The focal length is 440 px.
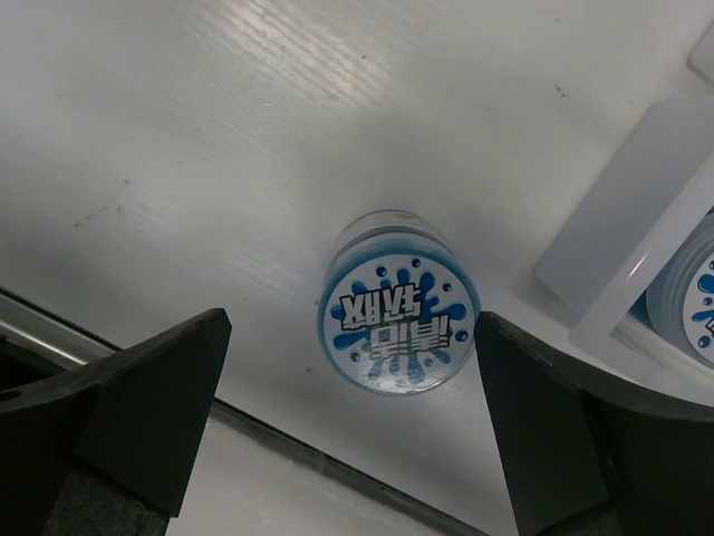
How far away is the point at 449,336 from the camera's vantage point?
172mm

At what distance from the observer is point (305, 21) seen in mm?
199

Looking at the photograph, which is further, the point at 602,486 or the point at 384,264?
the point at 384,264

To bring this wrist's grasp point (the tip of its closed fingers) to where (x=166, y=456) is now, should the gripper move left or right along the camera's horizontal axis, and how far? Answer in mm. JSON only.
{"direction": "left", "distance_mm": 43}

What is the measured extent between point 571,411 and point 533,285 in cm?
16.9

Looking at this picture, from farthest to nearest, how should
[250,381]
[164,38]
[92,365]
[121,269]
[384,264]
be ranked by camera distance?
[250,381] → [121,269] → [164,38] → [384,264] → [92,365]

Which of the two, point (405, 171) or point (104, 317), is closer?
point (405, 171)

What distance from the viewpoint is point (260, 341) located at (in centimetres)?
24.6

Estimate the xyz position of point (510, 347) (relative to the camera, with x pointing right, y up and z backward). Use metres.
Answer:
(0.037, -0.021, -0.112)

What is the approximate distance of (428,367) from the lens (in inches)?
6.91

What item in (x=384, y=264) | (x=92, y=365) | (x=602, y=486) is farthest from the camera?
(x=384, y=264)

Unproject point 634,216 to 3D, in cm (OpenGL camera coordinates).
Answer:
(10.6, 1.9, -17.2)

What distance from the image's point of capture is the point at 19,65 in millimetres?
203

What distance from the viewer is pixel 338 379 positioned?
0.254 m

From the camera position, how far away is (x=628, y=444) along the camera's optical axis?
0.061m

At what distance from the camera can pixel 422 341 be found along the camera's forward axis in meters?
0.172

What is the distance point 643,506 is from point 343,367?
123 mm

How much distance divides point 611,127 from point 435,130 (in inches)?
3.43

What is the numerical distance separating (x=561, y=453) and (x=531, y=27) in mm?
192

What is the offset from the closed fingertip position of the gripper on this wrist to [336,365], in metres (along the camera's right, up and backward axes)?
(-0.006, -0.021, -0.026)

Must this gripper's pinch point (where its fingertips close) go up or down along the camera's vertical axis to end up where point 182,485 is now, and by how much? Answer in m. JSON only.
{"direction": "down", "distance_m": 0.040}

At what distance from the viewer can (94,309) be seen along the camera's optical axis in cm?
24.0

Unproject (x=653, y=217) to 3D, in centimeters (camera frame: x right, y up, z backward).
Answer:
(10.4, 1.7, -15.7)

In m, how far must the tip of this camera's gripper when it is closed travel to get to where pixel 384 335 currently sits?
0.027

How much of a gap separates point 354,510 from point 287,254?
0.172m

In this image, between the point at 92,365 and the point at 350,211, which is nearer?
the point at 92,365

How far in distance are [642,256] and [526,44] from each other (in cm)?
11.3
